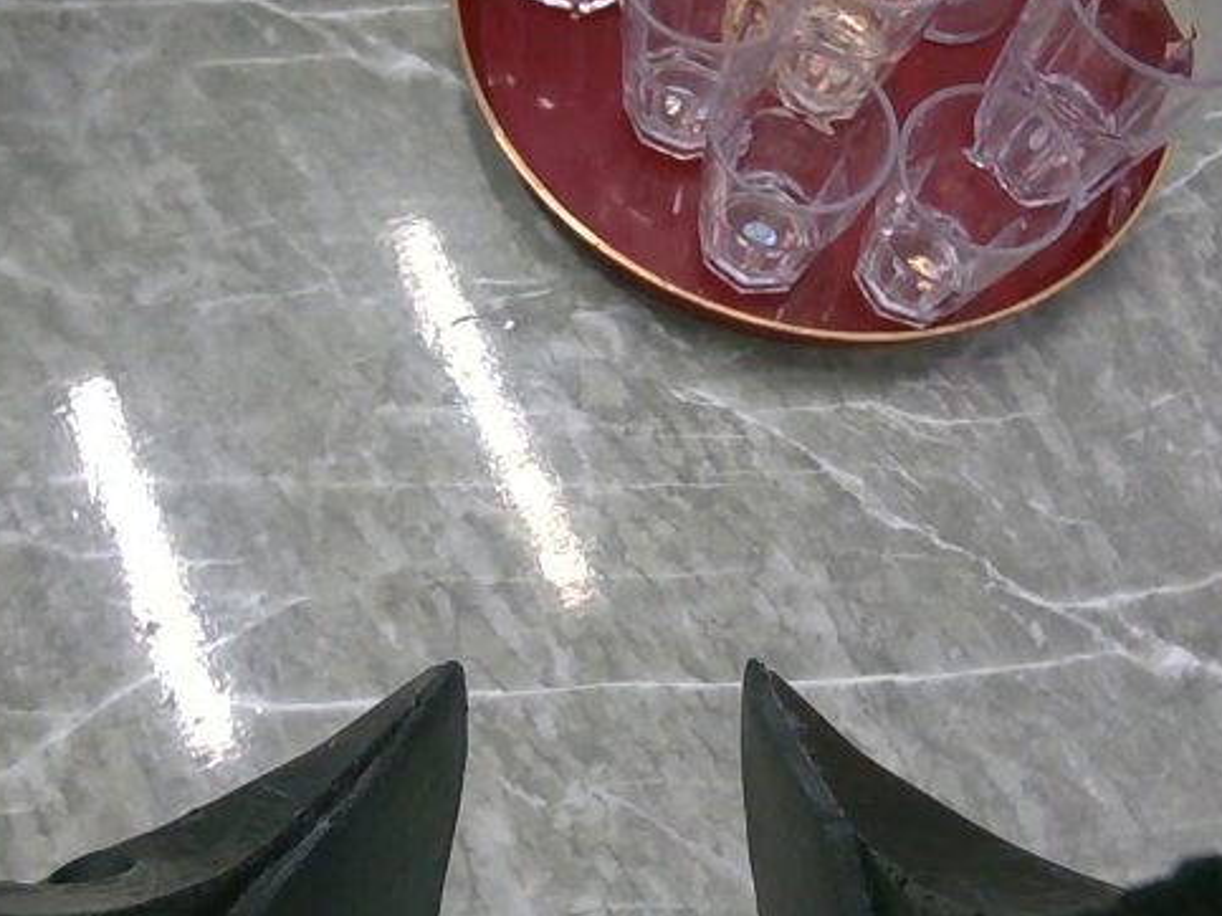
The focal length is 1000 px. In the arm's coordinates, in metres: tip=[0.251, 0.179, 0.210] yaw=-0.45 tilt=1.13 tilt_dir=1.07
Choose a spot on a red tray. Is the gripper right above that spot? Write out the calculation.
Red tray: at (545, 67)
Going straight down, the gripper lands at: (562, 766)
Offset right in the picture ≈ -0.014 m
Offset up in the picture ≈ 0.277 m
Picture right, in the arm's axes = (cos(yaw), sin(yaw)) = (cos(-0.45), sin(-0.45)) = (0.900, -0.435)
Picture up, in the arm's axes = (-sin(yaw), cos(yaw)) = (0.435, 0.900)
Move = offset right * picture right + offset up * picture up = -0.014 * (0.900, -0.435) + 0.277 * (0.435, 0.900) = (0.108, 0.255) m
Target = tip + move = (0.251, 0.179) + (0.108, 0.255) = (0.359, 0.434) m
Length of the move = sqrt(0.108^2 + 0.255^2) = 0.277 m
Lined up (within 0.02 m)? 0.277 >= 0.02, so no
